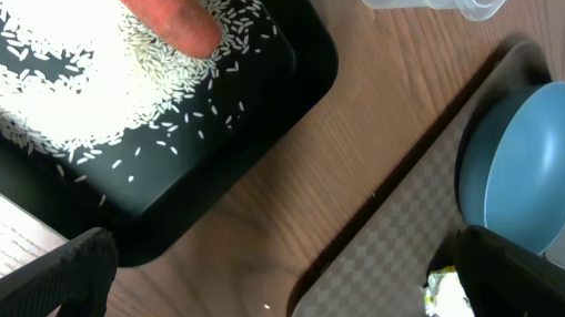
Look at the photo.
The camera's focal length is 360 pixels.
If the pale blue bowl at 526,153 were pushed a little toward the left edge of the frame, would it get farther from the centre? no
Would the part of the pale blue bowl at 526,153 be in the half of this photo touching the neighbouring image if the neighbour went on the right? yes
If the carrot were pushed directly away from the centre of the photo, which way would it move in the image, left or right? left
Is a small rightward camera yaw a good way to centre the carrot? no
